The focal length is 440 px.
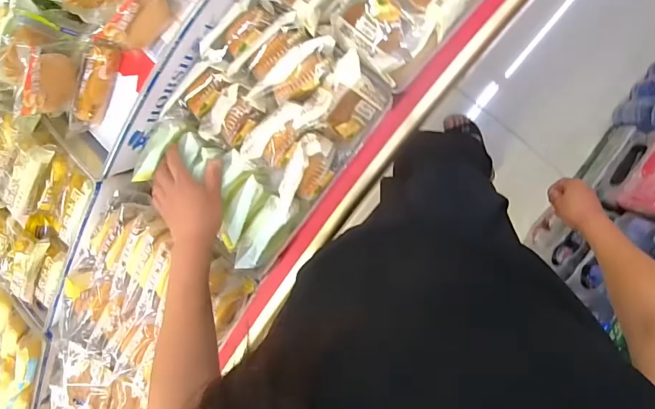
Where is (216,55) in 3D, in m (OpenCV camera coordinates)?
(-0.152, -0.195, 0.549)

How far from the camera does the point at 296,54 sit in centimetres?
51.7

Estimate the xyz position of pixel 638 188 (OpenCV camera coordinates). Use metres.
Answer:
(0.596, -0.042, 0.706)

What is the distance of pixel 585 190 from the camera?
53.8 centimetres

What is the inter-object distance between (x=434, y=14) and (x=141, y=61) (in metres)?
0.396

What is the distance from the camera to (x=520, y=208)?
1258 mm

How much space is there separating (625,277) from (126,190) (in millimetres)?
645

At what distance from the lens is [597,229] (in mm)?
452

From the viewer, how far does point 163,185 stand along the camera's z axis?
54.7cm

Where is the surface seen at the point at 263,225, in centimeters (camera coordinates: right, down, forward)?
(-7.9, 2.5, 54.8)

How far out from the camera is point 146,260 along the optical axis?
1.872ft

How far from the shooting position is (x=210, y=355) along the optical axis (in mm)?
444

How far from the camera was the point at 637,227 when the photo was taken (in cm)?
68.4

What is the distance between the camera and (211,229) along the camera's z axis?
1.668ft
